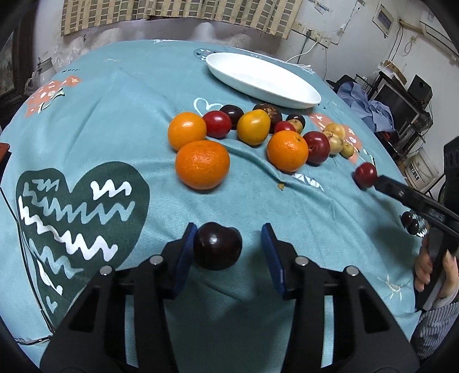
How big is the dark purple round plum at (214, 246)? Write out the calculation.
Real size ≈ 2.9 cm
Opposite edges: (193, 241), (240, 254)
Apparent size = √((240 − 193)² + (254 − 241)²) = 49 px
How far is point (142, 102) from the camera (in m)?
0.19
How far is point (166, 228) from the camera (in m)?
0.12
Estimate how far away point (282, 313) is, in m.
0.10
